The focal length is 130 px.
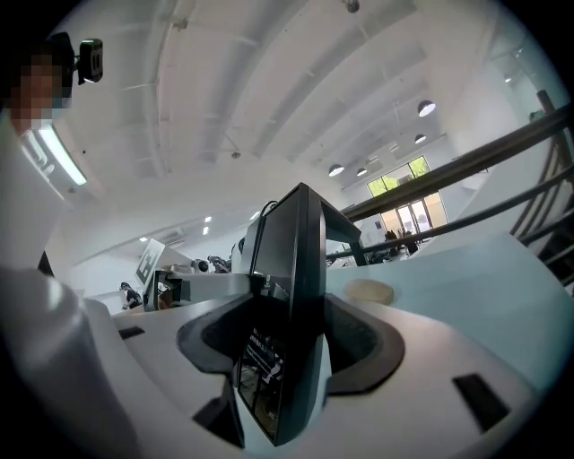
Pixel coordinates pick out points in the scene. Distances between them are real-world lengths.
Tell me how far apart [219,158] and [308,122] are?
2.69 metres

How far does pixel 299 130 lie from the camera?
11.421ft

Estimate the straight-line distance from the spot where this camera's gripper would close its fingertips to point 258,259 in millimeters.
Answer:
34

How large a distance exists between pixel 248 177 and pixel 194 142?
174.4 cm

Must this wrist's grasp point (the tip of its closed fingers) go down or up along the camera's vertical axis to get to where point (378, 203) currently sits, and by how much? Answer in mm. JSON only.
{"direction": "up", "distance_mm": 162}

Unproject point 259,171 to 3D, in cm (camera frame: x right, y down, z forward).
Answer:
(-89.4, -177.2, 399.2)

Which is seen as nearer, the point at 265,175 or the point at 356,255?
the point at 356,255

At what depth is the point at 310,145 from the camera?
4153 millimetres

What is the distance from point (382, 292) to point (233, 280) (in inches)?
14.42

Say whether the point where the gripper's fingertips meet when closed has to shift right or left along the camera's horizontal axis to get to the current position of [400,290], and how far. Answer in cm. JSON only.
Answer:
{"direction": "right", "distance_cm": 32.9}

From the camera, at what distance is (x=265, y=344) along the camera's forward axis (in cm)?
8.0

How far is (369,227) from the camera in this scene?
20.016 ft

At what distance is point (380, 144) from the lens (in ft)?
14.26

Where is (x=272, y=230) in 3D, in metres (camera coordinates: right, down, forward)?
(-0.014, 0.002, 0.116)

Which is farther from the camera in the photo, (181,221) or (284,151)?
(284,151)

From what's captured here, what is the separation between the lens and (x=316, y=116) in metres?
3.10

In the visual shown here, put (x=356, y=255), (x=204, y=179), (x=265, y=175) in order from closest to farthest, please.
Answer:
1. (x=356, y=255)
2. (x=204, y=179)
3. (x=265, y=175)

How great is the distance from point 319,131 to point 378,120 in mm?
2117

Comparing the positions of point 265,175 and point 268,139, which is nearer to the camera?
point 268,139

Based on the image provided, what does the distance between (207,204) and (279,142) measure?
2.75 metres

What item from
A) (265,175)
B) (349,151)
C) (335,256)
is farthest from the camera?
(349,151)

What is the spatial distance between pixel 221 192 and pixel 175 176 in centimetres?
124.1

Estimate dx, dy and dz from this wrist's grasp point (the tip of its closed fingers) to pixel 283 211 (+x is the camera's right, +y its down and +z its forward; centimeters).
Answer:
(0.3, -6.8, 0.7)

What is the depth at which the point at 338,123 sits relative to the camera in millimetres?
3415

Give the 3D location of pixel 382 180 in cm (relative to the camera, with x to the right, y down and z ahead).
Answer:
(430.2, -218.6, 527.4)

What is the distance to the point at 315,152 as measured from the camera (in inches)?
180.44

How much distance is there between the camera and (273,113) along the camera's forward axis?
8.891 ft
